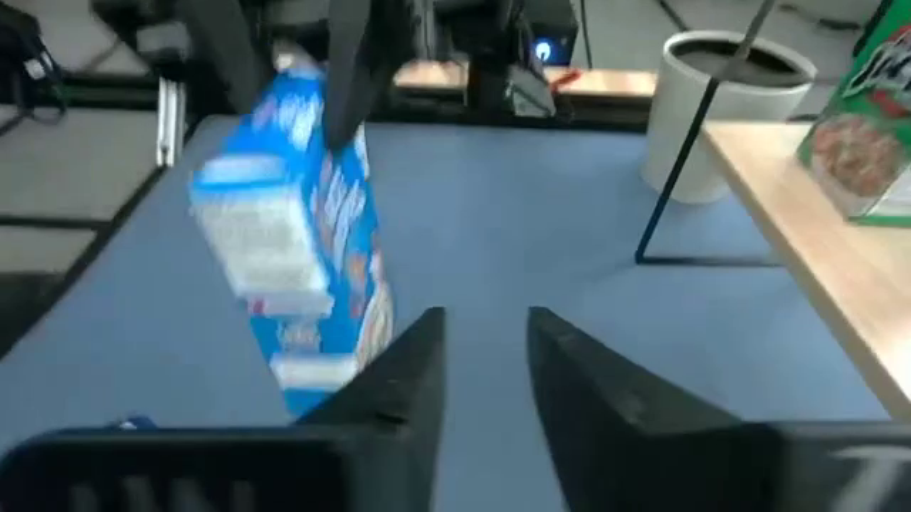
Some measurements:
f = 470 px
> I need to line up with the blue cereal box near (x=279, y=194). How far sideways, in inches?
For the blue cereal box near (x=279, y=194): 2.5in left.
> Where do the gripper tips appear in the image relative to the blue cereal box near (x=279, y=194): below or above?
In the image, the gripper tips are below the blue cereal box near (x=279, y=194).
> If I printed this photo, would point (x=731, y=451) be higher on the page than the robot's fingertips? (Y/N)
N.
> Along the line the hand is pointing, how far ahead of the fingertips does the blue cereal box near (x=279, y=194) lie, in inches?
1.6in from the fingertips.
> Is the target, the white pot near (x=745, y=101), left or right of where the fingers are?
Right.
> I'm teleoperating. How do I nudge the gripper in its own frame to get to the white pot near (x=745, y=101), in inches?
You'd move 9.4in right, 1.6in up and 12.6in forward.
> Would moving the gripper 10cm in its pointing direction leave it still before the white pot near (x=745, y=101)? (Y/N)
Y
